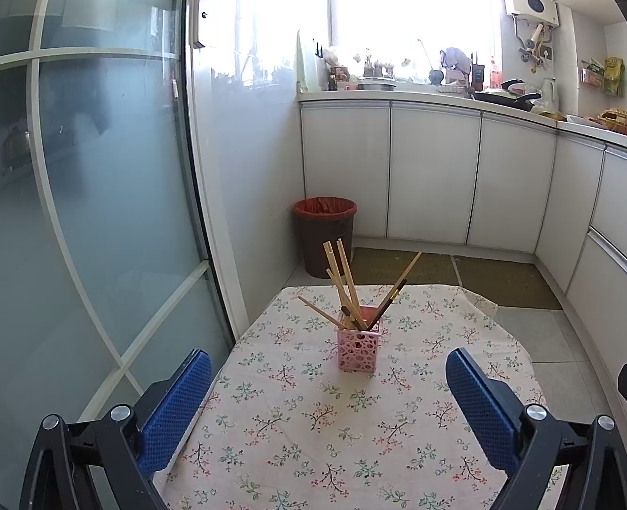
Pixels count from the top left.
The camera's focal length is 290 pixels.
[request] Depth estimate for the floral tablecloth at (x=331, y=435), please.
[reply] 38.0 centimetres
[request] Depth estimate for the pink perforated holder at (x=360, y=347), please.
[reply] 46.6 centimetres
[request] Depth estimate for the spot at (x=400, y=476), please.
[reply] 30.4 centimetres
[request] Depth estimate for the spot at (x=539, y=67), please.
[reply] 109.8 centimetres
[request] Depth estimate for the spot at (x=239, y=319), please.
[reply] 62.2 centimetres
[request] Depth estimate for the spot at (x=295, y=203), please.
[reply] 124.2 centimetres
